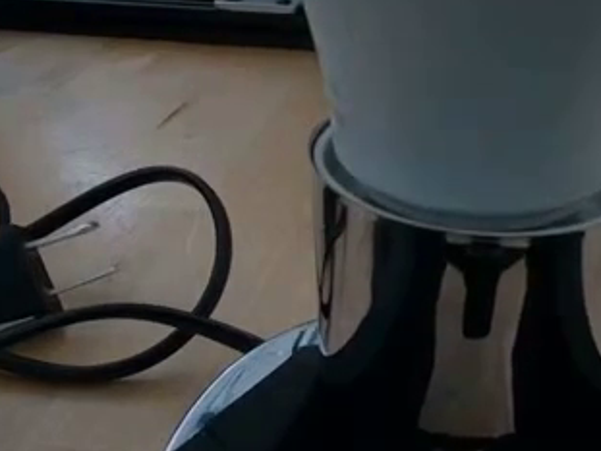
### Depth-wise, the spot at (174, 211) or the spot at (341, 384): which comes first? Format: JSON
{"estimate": "spot at (341, 384)"}

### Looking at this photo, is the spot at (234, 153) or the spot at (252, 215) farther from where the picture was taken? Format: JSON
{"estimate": "spot at (234, 153)"}

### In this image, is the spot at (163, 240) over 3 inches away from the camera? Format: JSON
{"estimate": true}

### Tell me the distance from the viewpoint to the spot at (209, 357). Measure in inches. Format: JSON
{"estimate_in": 6.5}

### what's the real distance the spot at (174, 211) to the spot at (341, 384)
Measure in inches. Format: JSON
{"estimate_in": 6.5}

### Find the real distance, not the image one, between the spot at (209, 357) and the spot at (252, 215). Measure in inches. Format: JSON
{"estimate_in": 2.8}

